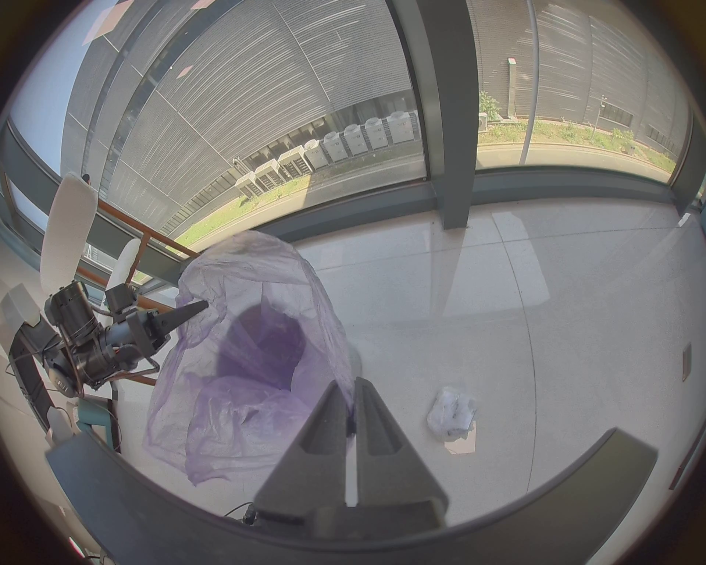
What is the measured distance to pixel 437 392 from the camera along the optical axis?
13.72 inches

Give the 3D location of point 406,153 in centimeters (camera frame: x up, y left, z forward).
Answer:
(35.0, -14.5, 44.9)

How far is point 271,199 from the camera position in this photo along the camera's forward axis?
2.016 feet

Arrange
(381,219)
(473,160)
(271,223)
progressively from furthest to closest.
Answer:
(271,223) > (381,219) > (473,160)

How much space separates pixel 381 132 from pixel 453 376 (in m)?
0.592

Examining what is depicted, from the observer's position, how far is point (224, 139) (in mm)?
396

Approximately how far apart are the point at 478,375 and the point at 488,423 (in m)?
0.105

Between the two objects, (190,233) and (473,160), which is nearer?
(473,160)

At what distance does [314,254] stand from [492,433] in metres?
0.668

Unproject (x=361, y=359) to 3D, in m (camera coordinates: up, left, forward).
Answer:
(-0.180, -0.020, 0.435)

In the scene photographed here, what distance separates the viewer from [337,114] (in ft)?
1.197

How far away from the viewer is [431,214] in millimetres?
512

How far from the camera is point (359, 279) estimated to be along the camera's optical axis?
52.0 cm

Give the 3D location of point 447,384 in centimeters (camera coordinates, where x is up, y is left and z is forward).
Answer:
(-21.3, -19.9, 34.7)

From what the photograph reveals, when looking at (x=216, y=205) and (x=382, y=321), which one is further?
(x=216, y=205)

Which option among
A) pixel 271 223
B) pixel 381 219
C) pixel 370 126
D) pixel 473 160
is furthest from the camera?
pixel 271 223

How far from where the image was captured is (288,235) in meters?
0.649

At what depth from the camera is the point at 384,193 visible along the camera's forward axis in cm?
54.0

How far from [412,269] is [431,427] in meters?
0.360

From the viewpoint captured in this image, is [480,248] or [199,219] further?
[199,219]

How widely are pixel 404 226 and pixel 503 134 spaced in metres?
0.396

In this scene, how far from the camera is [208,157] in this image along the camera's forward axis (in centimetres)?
43.7

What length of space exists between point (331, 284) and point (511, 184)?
1.952 feet
